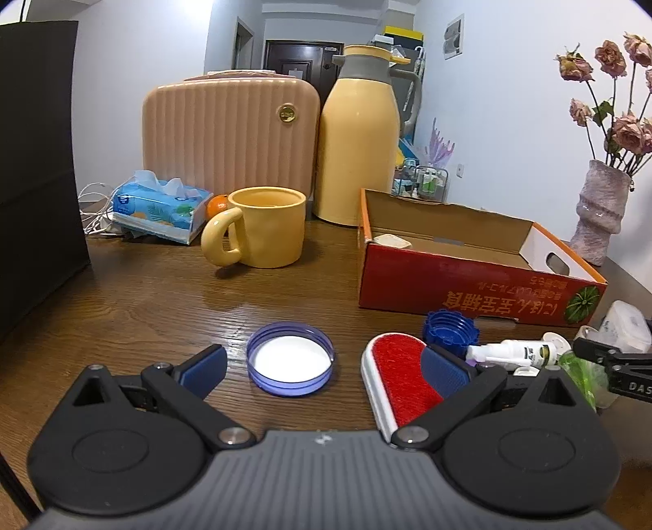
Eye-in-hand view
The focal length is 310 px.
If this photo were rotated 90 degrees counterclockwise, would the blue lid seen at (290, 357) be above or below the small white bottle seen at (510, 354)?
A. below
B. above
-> A
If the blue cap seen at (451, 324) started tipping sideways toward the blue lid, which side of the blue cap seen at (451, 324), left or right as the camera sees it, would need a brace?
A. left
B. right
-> A
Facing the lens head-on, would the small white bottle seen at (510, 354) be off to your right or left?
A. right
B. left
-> B
